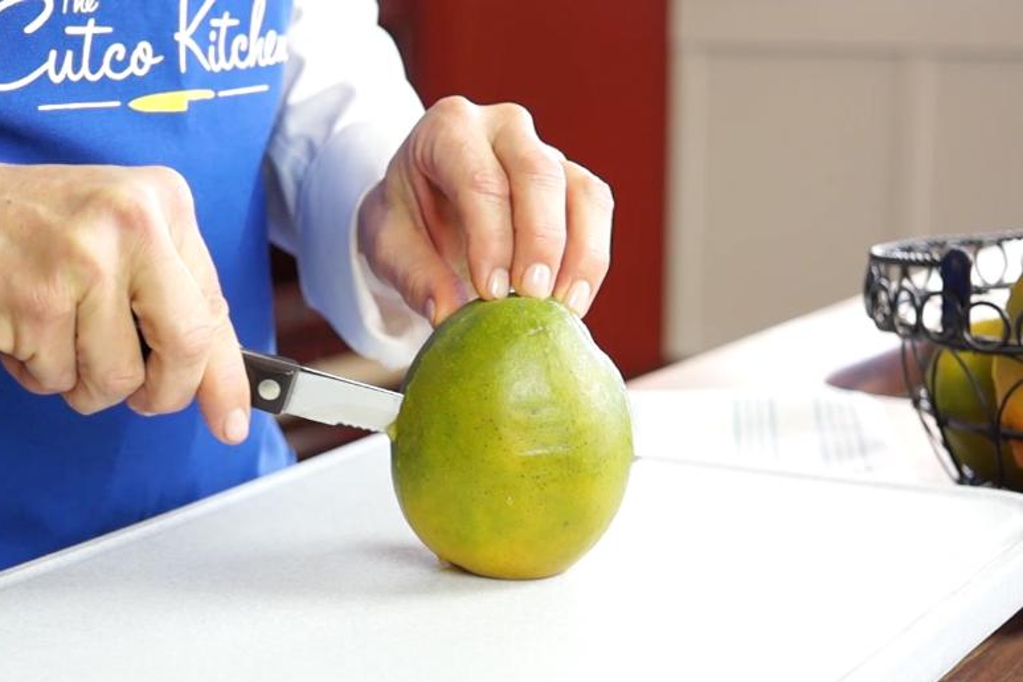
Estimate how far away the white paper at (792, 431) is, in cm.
136.5
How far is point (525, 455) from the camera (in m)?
1.038
